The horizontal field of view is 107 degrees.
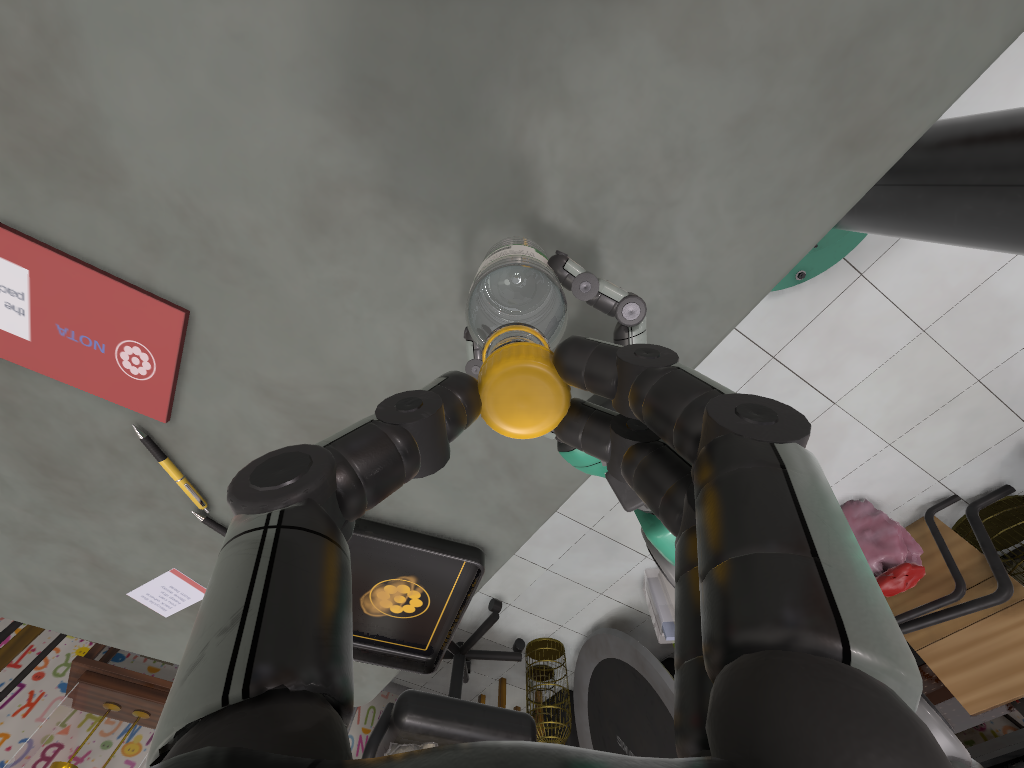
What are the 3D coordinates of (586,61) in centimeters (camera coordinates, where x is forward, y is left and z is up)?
(28.3, -5.5, 24.0)

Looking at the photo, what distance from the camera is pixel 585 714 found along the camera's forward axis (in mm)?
1854

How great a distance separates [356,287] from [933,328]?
160.7 cm

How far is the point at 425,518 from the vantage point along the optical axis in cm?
50.5

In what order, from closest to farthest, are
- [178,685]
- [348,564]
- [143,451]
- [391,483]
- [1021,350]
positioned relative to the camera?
1. [178,685]
2. [348,564]
3. [391,483]
4. [143,451]
5. [1021,350]

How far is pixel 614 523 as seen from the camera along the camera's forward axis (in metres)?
1.532

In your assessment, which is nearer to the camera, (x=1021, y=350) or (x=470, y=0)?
(x=470, y=0)

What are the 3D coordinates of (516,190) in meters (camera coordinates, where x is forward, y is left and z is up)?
(0.323, -0.004, 0.164)

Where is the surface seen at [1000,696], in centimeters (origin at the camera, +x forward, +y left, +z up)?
(114.3, -146.5, -93.7)

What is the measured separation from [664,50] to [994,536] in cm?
214.0

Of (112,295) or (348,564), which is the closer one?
(348,564)

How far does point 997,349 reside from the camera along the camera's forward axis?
116.5cm

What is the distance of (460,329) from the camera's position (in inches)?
15.04

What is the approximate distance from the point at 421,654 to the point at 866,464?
161.8cm

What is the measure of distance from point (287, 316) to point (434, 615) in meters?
0.491

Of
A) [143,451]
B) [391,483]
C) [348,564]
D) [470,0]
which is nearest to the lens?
[348,564]

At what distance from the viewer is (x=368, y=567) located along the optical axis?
1.787 ft

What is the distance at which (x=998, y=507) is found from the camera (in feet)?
4.751

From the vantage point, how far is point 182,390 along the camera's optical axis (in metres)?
0.419

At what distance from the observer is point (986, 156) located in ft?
1.539

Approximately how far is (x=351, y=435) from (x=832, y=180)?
16.54 inches

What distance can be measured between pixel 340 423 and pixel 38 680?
2237 millimetres
